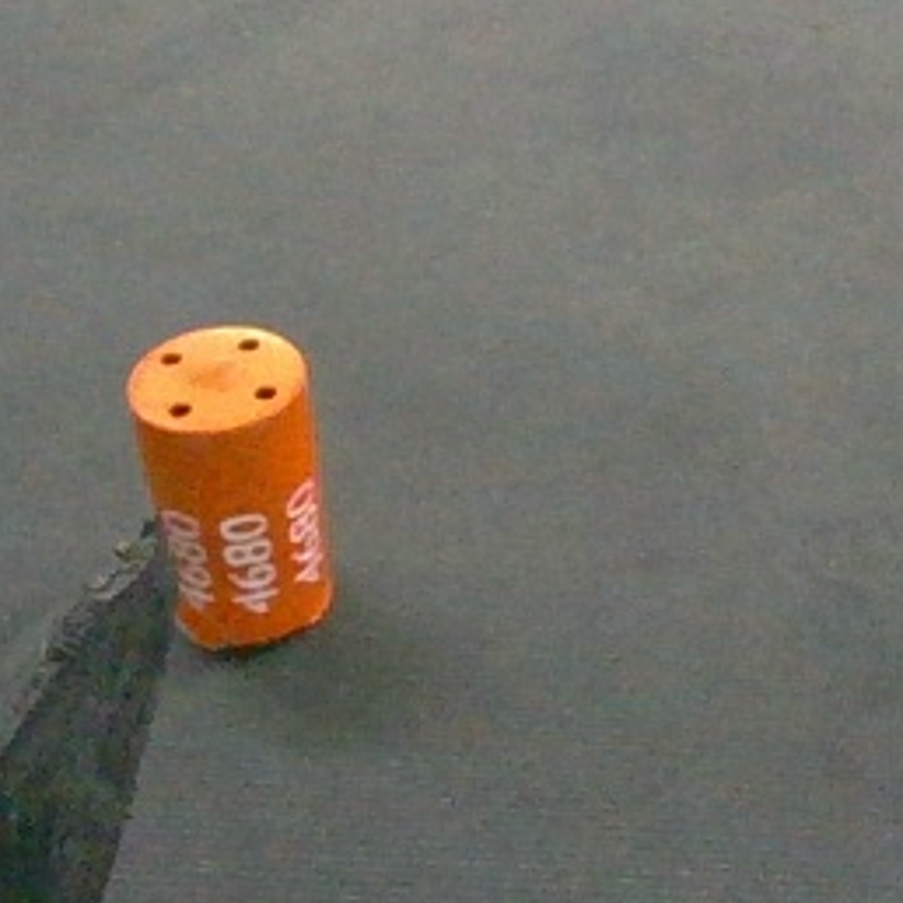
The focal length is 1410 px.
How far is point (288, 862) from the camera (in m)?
0.328
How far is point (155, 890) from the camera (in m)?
0.321
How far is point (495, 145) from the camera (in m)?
0.669
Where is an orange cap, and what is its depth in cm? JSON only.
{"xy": [232, 484], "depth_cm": 34.8}
